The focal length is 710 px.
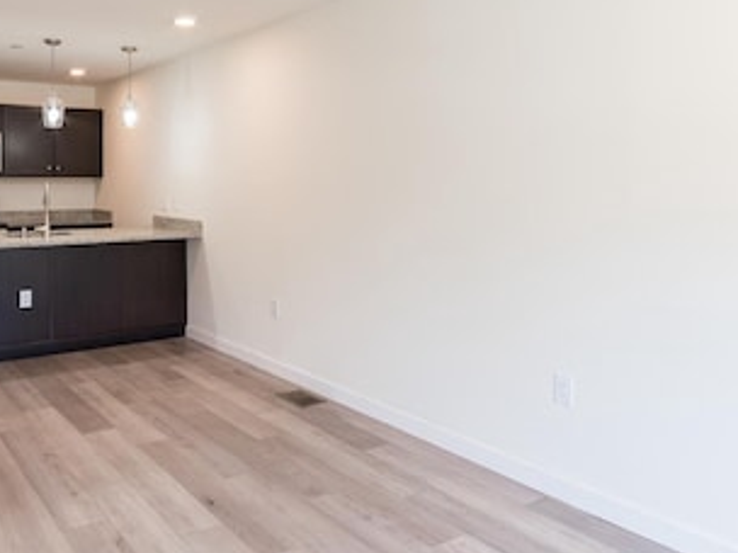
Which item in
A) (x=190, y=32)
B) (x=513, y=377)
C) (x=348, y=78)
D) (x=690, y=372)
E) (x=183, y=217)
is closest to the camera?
(x=690, y=372)

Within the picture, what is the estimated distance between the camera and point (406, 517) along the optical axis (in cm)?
287

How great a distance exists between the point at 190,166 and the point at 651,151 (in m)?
3.83

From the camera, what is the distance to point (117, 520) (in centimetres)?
268

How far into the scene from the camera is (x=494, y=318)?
10.8 ft

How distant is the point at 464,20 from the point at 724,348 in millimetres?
1741

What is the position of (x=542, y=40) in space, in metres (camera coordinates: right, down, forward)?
(0.70, -0.99, 2.98)

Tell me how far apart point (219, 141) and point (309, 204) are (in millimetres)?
1253

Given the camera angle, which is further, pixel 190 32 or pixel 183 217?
pixel 183 217

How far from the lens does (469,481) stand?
3.23 metres

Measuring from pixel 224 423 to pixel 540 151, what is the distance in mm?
2096

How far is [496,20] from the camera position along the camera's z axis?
3150mm

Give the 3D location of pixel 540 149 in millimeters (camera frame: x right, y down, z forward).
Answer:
(693, -540, 3042)

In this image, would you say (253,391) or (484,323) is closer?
(484,323)

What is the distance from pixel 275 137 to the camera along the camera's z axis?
15.1 ft

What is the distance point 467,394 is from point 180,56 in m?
3.70

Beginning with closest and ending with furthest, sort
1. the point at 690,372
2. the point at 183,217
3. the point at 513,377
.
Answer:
the point at 690,372 → the point at 513,377 → the point at 183,217

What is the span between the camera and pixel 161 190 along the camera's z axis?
605 centimetres

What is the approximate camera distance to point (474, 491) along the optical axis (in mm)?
3141

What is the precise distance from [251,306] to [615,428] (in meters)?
2.73

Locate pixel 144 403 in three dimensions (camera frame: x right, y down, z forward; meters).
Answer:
(-1.30, 0.73, 4.00)

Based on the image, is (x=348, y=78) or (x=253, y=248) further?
(x=253, y=248)

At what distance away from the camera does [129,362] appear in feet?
16.0
